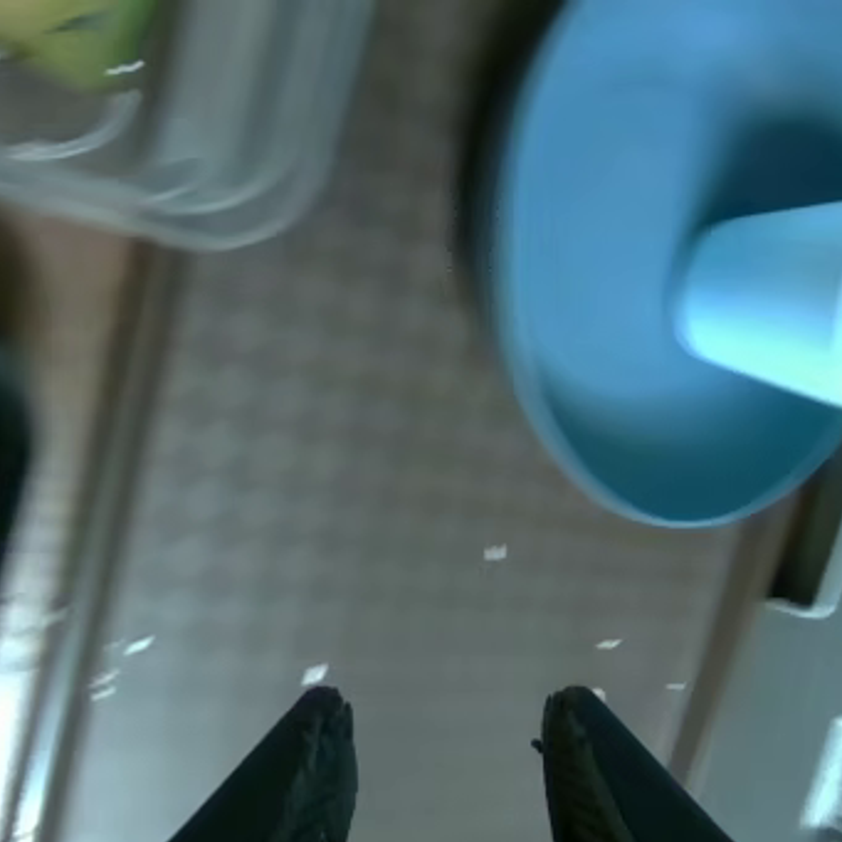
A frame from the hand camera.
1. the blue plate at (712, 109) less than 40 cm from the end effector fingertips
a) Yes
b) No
a)
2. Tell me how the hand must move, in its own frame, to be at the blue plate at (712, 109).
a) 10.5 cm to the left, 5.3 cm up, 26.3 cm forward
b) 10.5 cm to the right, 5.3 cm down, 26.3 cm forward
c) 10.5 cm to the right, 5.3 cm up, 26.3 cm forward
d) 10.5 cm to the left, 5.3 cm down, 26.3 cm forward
c)
